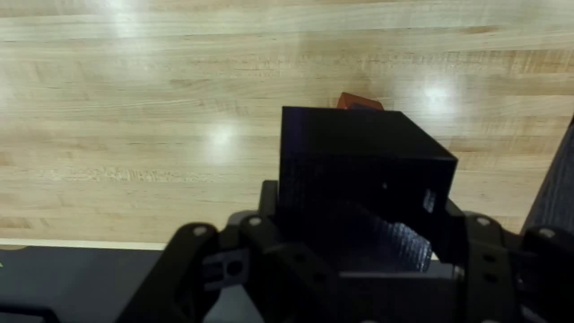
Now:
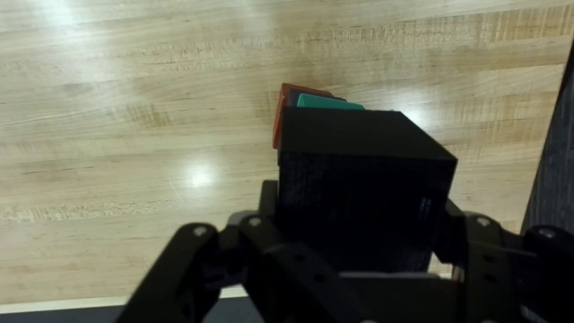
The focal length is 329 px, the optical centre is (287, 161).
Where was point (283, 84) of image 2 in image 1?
[343, 93]
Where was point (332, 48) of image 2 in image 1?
[387, 68]
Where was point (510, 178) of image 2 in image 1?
[520, 182]
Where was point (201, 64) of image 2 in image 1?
[280, 72]
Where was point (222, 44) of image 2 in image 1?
[299, 58]
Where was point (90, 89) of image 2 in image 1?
[189, 84]
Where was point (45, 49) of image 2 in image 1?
[160, 51]
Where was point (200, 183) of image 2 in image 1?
[264, 163]
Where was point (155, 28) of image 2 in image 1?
[247, 43]
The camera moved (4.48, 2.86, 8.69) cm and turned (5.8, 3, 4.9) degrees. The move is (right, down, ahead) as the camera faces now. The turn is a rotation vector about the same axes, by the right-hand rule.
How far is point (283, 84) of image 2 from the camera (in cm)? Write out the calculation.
Match in image 1: (343, 93)
Lens distortion: small
Corrected for the turn = (343, 93) rotated by (-5.8, -3, -4.9) degrees = (320, 124)
Shift in y = 124 − 84 = 40 px
Pixels from centre = 124 − 161 = -37 px
Depth = (focal length × move down − pixels from centre × move ahead) ÷ shift = (329 × 2.86 − (-37) × 8.69) ÷ 40 = (940.94 − (-321.53)) ÷ 40 = 1262.47 ÷ 40 = 31.6 cm
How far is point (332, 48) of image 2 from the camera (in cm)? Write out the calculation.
Match in image 1: (387, 68)
Lens distortion: small
Corrected for the turn = (387, 68) rotated by (-5.8, -3, -4.9) degrees = (360, 97)
Shift in y = 97 − 48 = 49 px
Pixels from centre = 97 − 161 = -64 px
Depth = (focal length × move down − pixels from centre × move ahead) ÷ shift = (329 × 2.86 − (-64) × 8.69) ÷ 49 = (940.94 − (-556.16)) ÷ 49 = 1497.1 ÷ 49 = 30.6 cm
